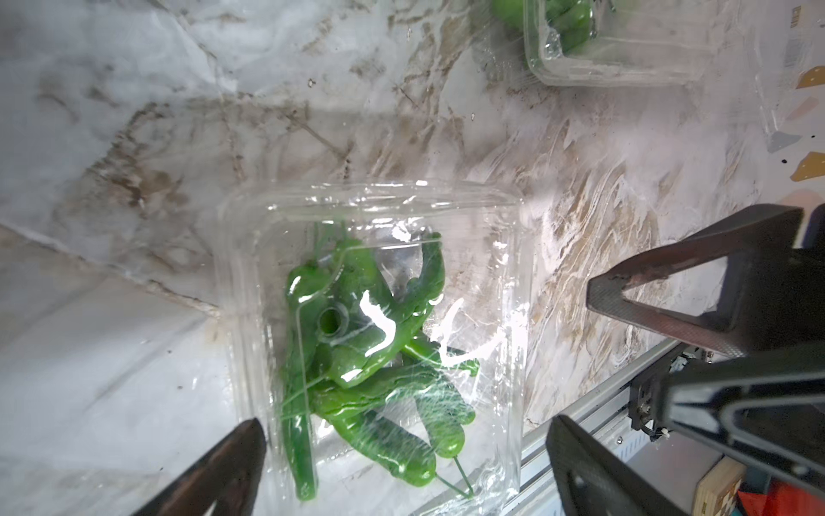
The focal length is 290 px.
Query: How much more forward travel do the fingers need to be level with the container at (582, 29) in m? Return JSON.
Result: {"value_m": 0.138}
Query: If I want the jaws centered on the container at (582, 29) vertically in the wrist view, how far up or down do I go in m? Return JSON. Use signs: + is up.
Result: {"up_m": 0.126}
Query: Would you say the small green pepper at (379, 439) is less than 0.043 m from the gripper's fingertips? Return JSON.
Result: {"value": false}
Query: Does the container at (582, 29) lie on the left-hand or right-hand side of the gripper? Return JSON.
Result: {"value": "right"}
